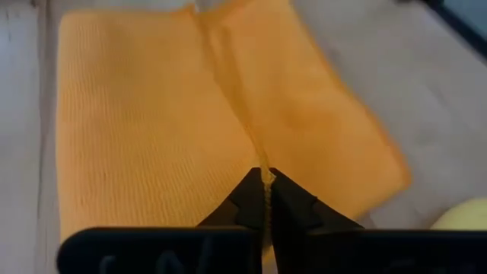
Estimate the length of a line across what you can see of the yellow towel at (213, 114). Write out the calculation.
True size ~ 17.9 cm
Endpoints: (57, 126), (358, 104)
Apparent size = sqrt((358 - 57)**2 + (126 - 104)**2) = 302 px
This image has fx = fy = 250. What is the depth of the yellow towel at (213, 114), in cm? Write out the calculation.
Distance = focal length * true size / apparent size = 250 * 17.9 / 302 = 14.8 cm
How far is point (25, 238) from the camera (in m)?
0.137
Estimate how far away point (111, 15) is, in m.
0.182
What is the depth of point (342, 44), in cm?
20.2
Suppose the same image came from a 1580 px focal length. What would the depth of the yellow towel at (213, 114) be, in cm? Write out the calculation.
Distance = focal length * true size / apparent size = 1580 * 17.9 / 302 = 93.6 cm
